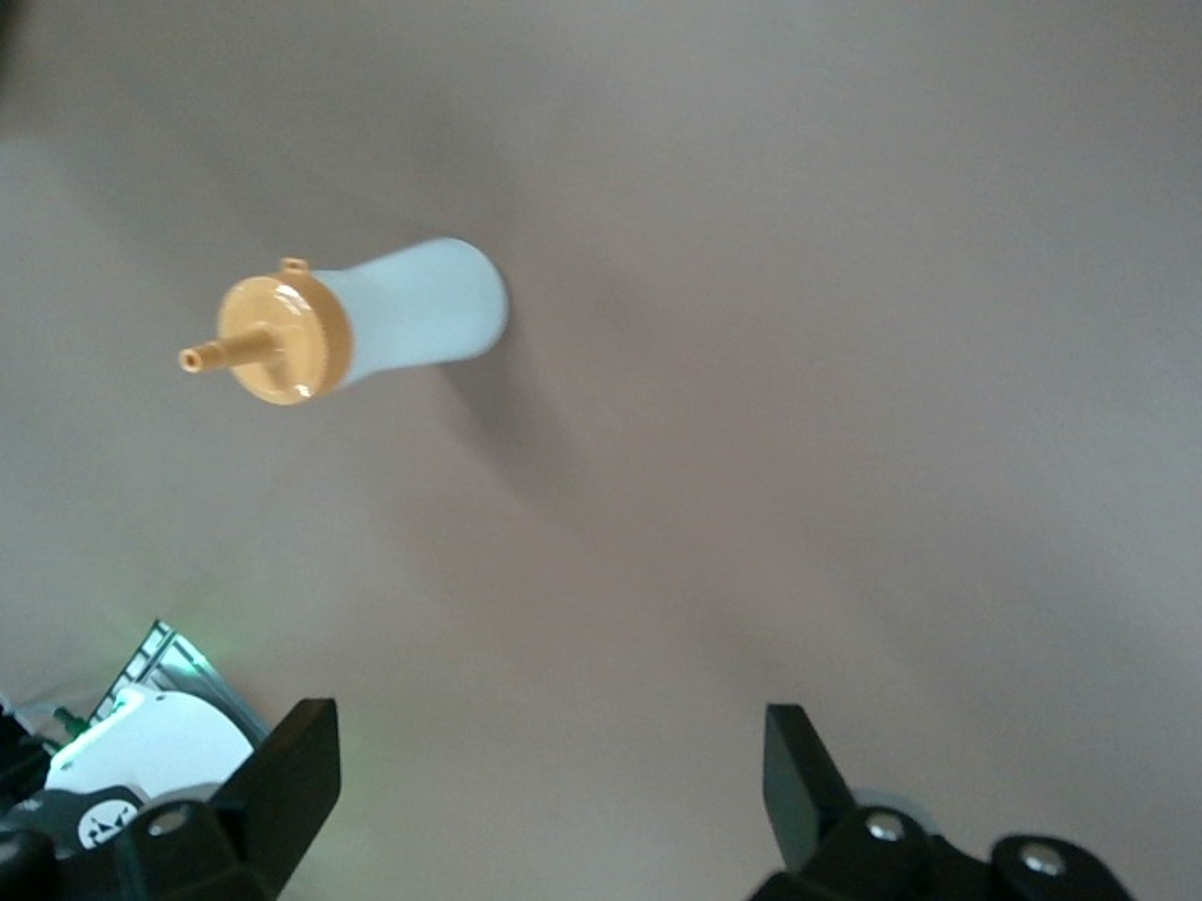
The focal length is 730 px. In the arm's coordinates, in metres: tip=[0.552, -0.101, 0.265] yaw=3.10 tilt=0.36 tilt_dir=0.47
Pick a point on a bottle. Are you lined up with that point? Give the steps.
Bottle: pixel (303, 333)
Going straight down, the gripper lands at: (730, 429)
Error right in the picture ≈ -0.149 m
Error up in the picture ≈ 0.069 m
Picture right, in the arm's axes = (cos(yaw), sin(yaw)) = (cos(3.10), sin(3.10)) = (-0.999, 0.042)
Picture up, in the arm's axes = (-sin(yaw), cos(yaw)) = (-0.042, -0.999)
Move = error right × picture right + error up × picture up = -0.149 × (-0.999, 0.042) + 0.069 × (-0.042, -0.999) = (0.146, -0.075) m
Target = tip + move = (0.552, -0.101) + (0.146, -0.075) = (0.698, -0.176) m
Distance to move = √(0.146² + (-0.075)²) = 0.164 m
Lined up (within 0.02 m)? 0.164 ≥ 0.02, so no
